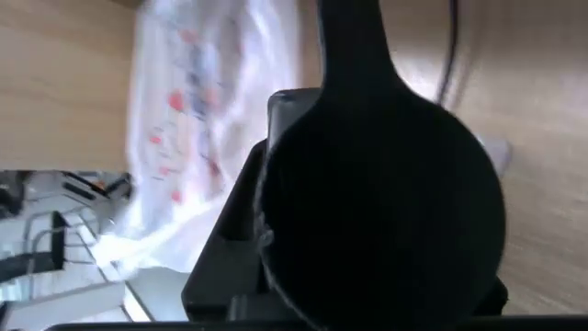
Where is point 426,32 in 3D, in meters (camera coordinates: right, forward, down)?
(0.102, 0.229, -0.099)

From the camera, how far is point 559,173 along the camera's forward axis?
0.176 m

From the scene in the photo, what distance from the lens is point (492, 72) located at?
20.0 centimetres

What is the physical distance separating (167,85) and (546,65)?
35.2cm

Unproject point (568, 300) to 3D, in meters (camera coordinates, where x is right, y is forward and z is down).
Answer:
(0.159, 0.173, 0.080)

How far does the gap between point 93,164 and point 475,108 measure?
692 millimetres

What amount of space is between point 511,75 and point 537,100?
22 millimetres

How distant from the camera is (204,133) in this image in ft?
1.189

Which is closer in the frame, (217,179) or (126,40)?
(217,179)

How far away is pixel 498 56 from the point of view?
0.199 meters

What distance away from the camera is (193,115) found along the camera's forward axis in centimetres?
36.5

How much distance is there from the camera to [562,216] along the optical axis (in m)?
0.175

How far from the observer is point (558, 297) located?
0.576 feet

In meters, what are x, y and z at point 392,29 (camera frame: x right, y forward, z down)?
(0.082, 0.247, -0.108)

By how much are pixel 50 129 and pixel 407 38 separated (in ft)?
2.087

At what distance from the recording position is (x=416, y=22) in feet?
0.767

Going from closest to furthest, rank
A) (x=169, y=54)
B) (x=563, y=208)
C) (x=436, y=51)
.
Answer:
(x=563, y=208), (x=436, y=51), (x=169, y=54)

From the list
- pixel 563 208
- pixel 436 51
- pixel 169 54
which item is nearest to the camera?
pixel 563 208

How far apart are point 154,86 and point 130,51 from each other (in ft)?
1.097

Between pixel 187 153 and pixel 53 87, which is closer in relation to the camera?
pixel 187 153

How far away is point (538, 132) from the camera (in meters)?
0.183

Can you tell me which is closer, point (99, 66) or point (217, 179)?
point (217, 179)

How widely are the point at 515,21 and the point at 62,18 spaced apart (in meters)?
0.649
